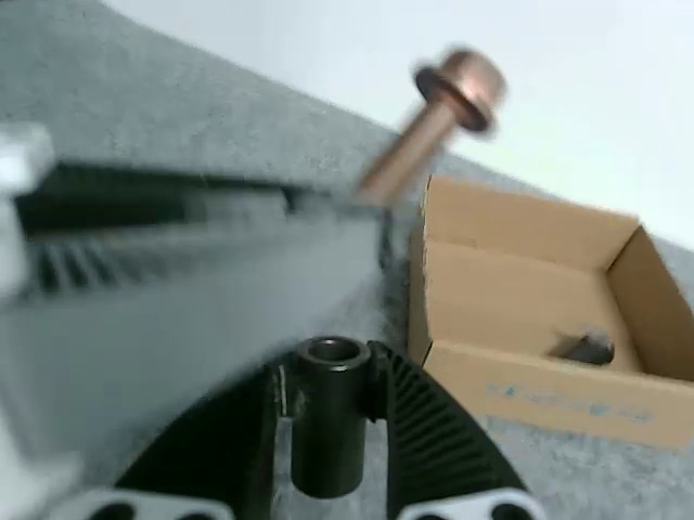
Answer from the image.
In camera coordinates, the surface at (505, 39) has a depth of 40.7 cm.
The surface at (656, 96) appears at a camera distance of 37.3 cm.
A string stretched from the surface at (656, 96) to the surface at (566, 81) would measure 6.7 cm.
Of the surface at (383, 278) and the surface at (566, 81), the one with the larger depth is the surface at (566, 81).
The surface at (588, 18) sits 37.1 cm from the camera.
